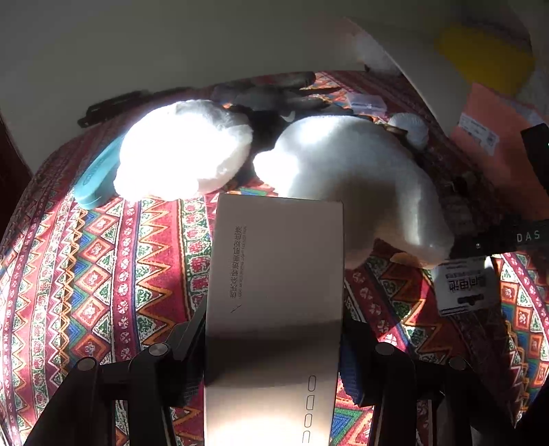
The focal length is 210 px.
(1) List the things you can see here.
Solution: There is a pale box, two soft white objects, a teal item, a patterned cloth, a white label with black print, an orange item, a yellow item and black gripper parts.
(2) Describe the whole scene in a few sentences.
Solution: A gripper holds a pale, upright box with small printed text in front of a surface covered with a colorful patterned cloth. Two white, fluffy or soft-looking objects sit behind it, with a teal item on the left and various dark, orange and yellow things around the edges. Bright light falls on part of the scene while the rest is in shadow.
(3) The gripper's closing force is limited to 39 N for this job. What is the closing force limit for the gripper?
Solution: The closing force limit is 39 N.
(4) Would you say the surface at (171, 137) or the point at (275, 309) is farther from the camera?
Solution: surface at (171, 137)
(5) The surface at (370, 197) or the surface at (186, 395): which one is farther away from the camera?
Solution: surface at (370, 197)
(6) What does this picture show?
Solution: It shows a pale box held by a black gripper above a brightly patterned cloth with several objects lying on it.
